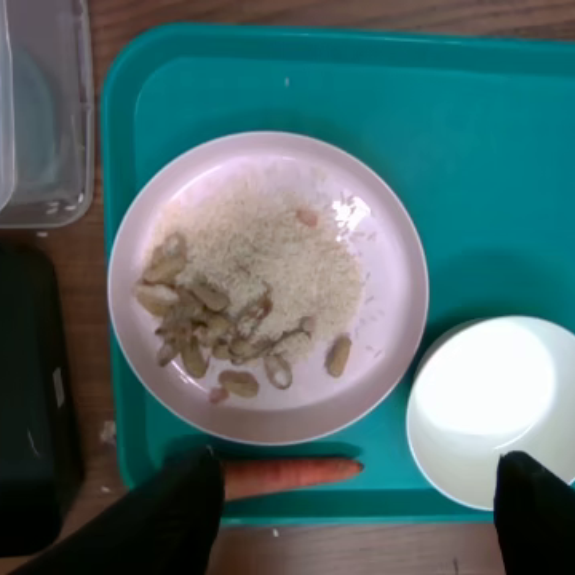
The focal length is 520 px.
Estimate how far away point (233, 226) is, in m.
0.307
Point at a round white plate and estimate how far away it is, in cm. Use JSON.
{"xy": [289, 416], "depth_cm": 32.9}
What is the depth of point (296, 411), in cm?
32.9
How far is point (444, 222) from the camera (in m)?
0.325
